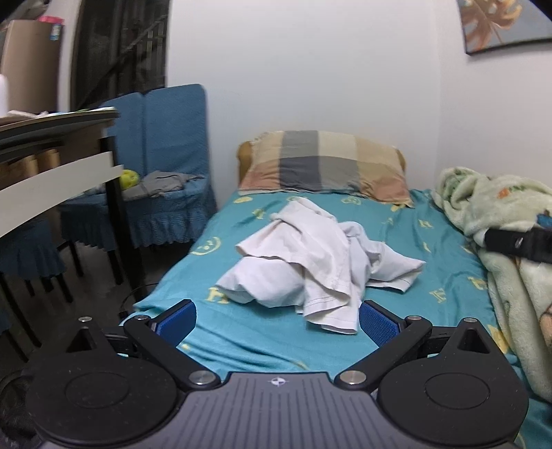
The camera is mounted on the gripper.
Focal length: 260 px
Between the spot at (322, 184) and the spot at (133, 146), the lens is nearest to the spot at (322, 184).
Taking depth into account, the spot at (322, 184) and the spot at (134, 66) are 1.440 m apart.
In this image, the depth of the spot at (134, 66) is roughly 1.179 m.
Seen from the camera, the spot at (89, 269) lies at a depth of 1.203 m.
The spot at (409, 142) appears at a camera distance of 1.256 m.
Relative to the camera, the spot at (454, 352) sits at a depth of 0.063 m.
Looking through the camera, the spot at (325, 26) is about 1.010 m away.
